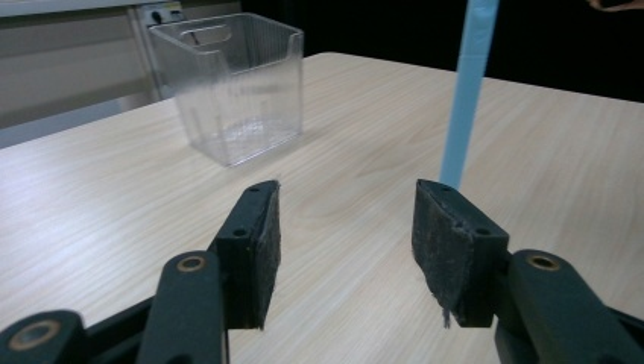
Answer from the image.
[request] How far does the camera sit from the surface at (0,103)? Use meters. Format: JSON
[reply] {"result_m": 1.192}
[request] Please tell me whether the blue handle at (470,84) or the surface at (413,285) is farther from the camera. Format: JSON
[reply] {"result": "surface at (413,285)"}
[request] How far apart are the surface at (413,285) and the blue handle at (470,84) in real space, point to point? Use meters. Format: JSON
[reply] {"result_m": 0.116}
